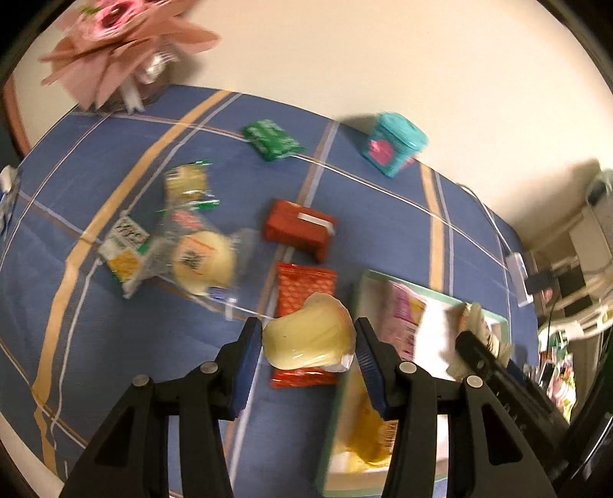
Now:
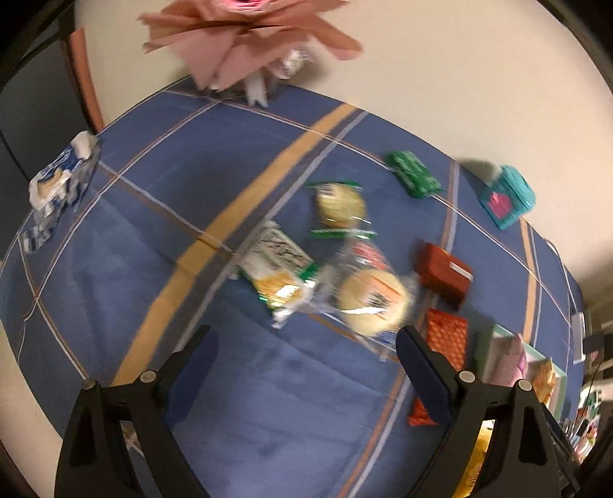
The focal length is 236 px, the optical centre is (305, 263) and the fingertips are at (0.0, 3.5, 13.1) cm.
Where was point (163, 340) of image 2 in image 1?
[62, 326]
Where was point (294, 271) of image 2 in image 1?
[135, 247]
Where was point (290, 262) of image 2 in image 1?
[133, 240]
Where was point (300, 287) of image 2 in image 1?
[138, 259]
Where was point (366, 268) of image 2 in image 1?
[183, 231]
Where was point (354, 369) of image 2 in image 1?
[201, 329]
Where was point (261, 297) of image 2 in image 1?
[114, 274]
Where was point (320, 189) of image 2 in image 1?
[168, 173]
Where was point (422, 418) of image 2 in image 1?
[288, 380]
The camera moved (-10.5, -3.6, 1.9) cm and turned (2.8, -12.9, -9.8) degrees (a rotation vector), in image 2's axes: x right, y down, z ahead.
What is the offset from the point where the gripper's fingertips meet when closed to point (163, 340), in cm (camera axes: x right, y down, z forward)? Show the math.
Match in image 1: (62, 326)
Lens distortion: too large to triangulate
Depth ≈ 17.6 cm
Right of the camera ≈ -12.8 cm
Down from the camera ≈ 7.0 cm
From the fingertips = (right, down, depth) - fingertips = (-12.8, 7.0, 17.6) - (0.0, 3.5, 13.1) = (-12.8, 3.5, 4.5) cm
Between the fingers? no
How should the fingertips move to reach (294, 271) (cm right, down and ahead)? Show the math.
Match in image 1: (135, 247)
Lens distortion: too large to triangulate
Depth ≈ 19.5 cm
Right of the camera = (x - centre x) · depth / focal length = (294 - 305) · 19.5 / 236 = -0.9 cm
Down from the camera = (y - centre y) · depth / focal length = (271 - 263) · 19.5 / 236 = 0.7 cm
From the fingertips = (right, down, depth) - fingertips = (-0.9, 0.7, 19.5) - (0.0, 3.5, 13.1) = (-0.9, -2.8, 6.4) cm
Between the fingers? no
